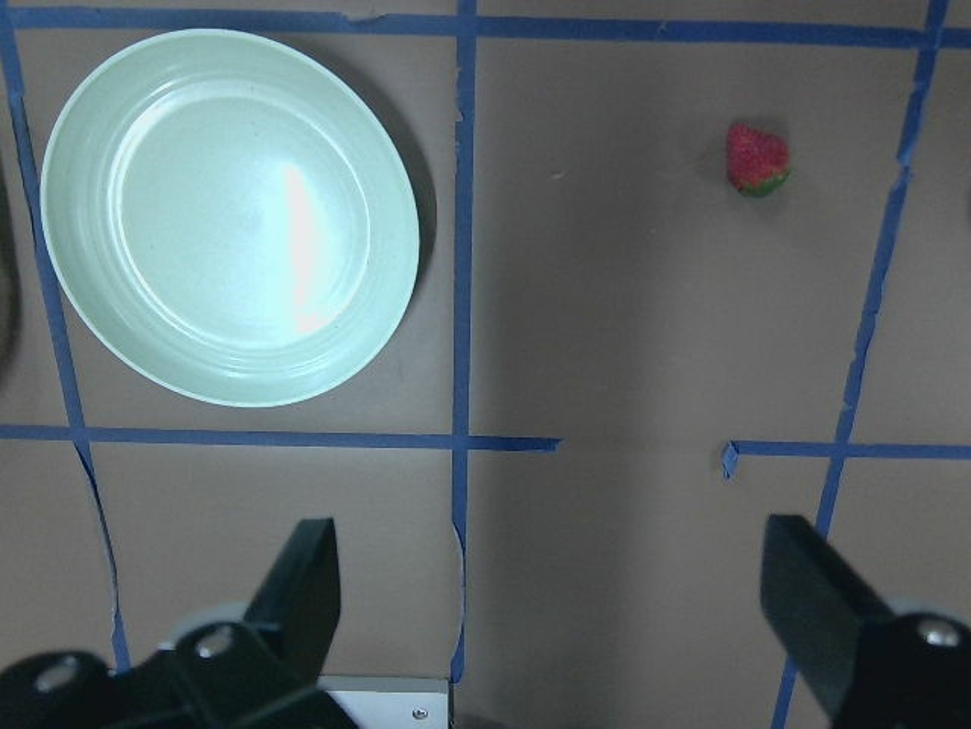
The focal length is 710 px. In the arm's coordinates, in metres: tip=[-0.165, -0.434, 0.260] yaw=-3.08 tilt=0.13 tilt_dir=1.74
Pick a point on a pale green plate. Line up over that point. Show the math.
Pale green plate: pixel (228, 201)
Going straight down, the gripper lands at: (519, 278)
Gap right in the image ≈ -0.158 m
Gap up in the image ≈ 0.049 m
Image right, in the arm's axes = (cos(yaw), sin(yaw)) = (cos(-3.08), sin(-3.08)) = (-0.998, -0.062)
Image up, in the arm's axes = (-sin(yaw), cos(yaw)) = (0.062, -0.998)
Move = gap right * image right + gap up * image up = -0.158 * (-0.998, -0.062) + 0.049 * (0.062, -0.998) = (0.161, -0.039) m
Target = tip + move = (-0.165, -0.434) + (0.161, -0.039) = (-0.004, -0.473) m
Distance to move = sqrt(0.161^2 + (-0.039)^2) = 0.166 m
Lined up before the move (within 0.02 m)? 0.166 >= 0.02, so no
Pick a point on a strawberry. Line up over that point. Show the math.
Strawberry: pixel (756, 152)
Going straight down, the gripper lands at: (519, 278)
Gap right in the image ≈ 0.120 m
Gap up in the image ≈ 0.069 m
Image right, in the arm's axes = (cos(yaw), sin(yaw)) = (cos(-3.08), sin(-3.08)) = (-0.998, -0.062)
Image up, in the arm's axes = (-sin(yaw), cos(yaw)) = (0.062, -0.998)
Move = gap right * image right + gap up * image up = 0.120 * (-0.998, -0.062) + 0.069 * (0.062, -0.998) = (-0.115, -0.076) m
Target = tip + move = (-0.165, -0.434) + (-0.115, -0.076) = (-0.280, -0.510) m
Distance to move = sqrt((-0.115)^2 + (-0.076)^2) = 0.138 m
Lined up before the move (within 0.02 m)? 0.138 >= 0.02, so no
